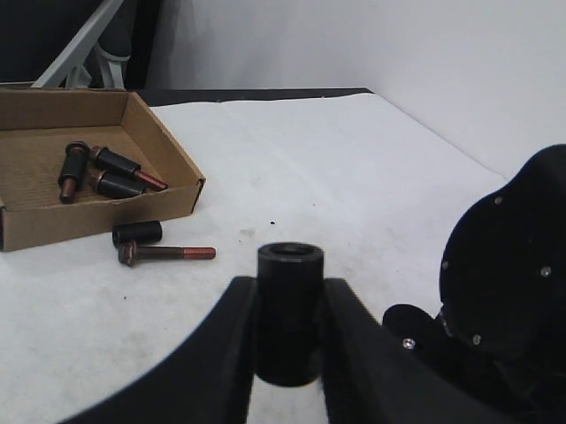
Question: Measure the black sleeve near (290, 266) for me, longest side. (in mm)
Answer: I make the black sleeve near (290, 266) about 36 mm.

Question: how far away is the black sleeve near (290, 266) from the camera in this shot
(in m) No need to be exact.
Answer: 0.11 m.

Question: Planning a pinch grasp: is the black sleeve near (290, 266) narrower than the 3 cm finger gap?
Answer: yes

